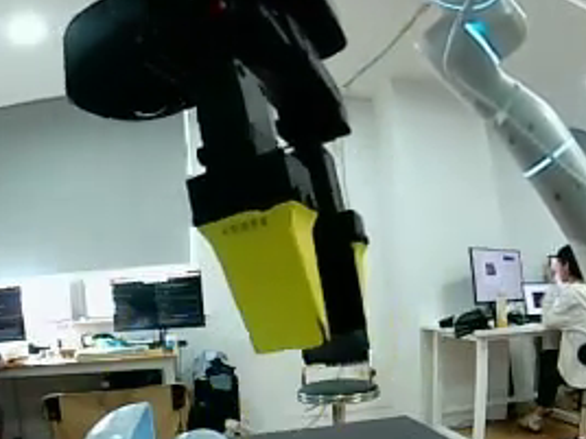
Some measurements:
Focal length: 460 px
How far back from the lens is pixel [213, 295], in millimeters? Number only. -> 2821
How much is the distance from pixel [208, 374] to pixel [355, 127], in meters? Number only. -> 2.003
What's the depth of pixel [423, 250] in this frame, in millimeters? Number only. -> 2988
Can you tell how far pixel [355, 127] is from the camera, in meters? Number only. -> 3.317
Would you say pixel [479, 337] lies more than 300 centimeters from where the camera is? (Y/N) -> N
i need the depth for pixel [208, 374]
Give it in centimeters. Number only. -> 243.7
